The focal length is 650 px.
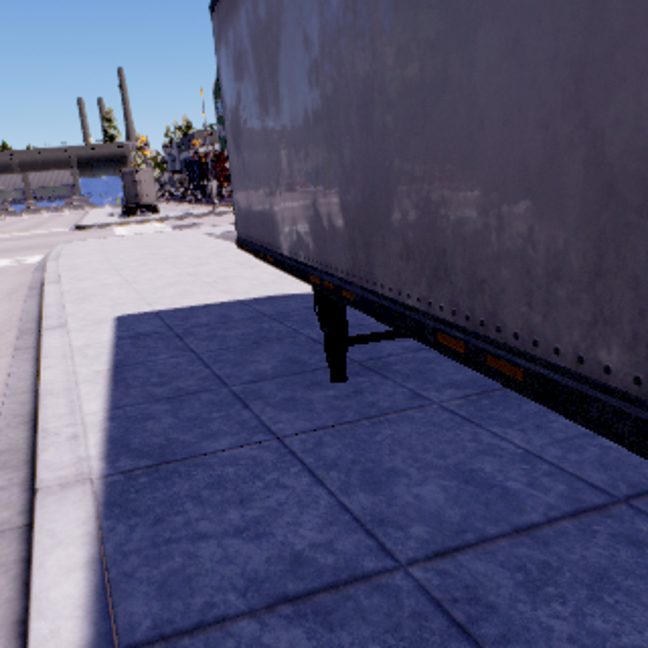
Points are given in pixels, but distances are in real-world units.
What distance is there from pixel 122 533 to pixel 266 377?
2.69 meters

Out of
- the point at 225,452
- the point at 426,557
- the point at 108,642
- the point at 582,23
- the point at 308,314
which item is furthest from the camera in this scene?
the point at 308,314

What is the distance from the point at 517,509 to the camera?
323cm

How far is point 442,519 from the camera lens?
3.18 metres

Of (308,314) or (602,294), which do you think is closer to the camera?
(602,294)

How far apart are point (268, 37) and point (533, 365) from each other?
161 inches

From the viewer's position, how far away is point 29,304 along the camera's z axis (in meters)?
12.5

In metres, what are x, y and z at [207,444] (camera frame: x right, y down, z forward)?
(-0.81, 0.85, 4.37)

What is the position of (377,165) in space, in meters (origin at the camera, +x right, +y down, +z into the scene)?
(0.27, -0.79, 3.47)

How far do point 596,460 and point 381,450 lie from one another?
1247 mm

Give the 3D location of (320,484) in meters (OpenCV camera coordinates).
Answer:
(-0.02, 0.94, 3.65)

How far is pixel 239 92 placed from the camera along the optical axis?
688cm

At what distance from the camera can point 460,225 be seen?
2.68 m

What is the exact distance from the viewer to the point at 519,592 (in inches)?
101

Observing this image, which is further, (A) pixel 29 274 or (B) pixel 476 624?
(A) pixel 29 274

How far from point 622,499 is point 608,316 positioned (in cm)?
179

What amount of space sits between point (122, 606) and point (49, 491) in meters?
1.39

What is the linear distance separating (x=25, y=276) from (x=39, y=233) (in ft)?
84.8

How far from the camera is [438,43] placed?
2703 mm

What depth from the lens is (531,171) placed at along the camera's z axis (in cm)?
219

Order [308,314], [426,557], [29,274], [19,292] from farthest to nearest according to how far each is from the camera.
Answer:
[29,274], [19,292], [308,314], [426,557]

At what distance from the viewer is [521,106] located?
7.25ft
